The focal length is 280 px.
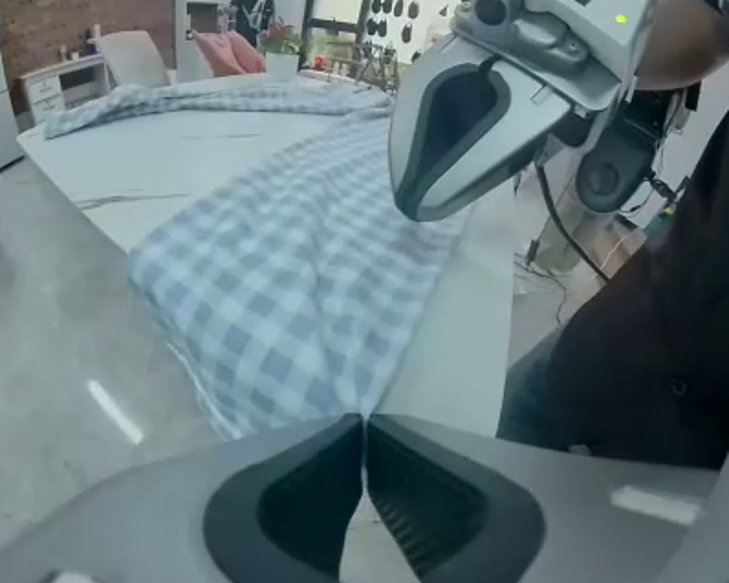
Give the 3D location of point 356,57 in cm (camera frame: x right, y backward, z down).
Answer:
(-10.0, -296.1, -308.2)

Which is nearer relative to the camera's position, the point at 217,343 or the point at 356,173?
the point at 217,343

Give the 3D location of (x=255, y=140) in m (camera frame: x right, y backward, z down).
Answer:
(-0.123, -0.275, -0.171)

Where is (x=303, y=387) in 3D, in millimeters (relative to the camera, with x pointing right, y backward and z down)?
(-28, -122, 44)

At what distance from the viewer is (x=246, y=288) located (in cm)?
14.1

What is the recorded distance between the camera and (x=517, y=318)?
1310 mm

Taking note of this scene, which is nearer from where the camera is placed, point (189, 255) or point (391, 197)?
point (189, 255)

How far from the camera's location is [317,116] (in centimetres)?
38.2

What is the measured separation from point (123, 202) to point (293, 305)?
165 millimetres

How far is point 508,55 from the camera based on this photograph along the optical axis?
111 millimetres

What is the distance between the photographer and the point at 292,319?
0.135 m

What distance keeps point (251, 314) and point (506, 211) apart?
28.3cm

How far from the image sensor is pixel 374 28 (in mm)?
2755

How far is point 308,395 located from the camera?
12.7cm

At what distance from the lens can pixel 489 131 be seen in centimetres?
12.3

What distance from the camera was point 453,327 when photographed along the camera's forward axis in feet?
0.510

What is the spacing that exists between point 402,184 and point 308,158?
15.7cm

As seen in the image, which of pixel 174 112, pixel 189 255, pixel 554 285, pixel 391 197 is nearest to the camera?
pixel 189 255

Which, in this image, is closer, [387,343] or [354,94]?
[387,343]

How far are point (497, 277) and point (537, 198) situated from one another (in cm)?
298.0

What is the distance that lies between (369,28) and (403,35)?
500 millimetres

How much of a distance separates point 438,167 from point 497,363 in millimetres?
112

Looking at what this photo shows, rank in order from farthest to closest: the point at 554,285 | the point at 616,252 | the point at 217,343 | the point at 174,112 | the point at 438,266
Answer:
the point at 616,252
the point at 554,285
the point at 174,112
the point at 438,266
the point at 217,343
